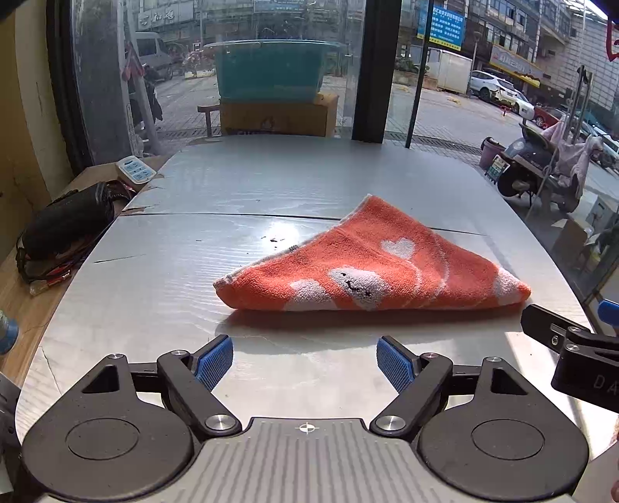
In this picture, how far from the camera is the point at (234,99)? ~24.8 inches
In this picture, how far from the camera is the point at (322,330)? ~9.9 inches
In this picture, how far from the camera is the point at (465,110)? ~169.3 inches
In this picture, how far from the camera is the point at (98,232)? ~14.7 inches
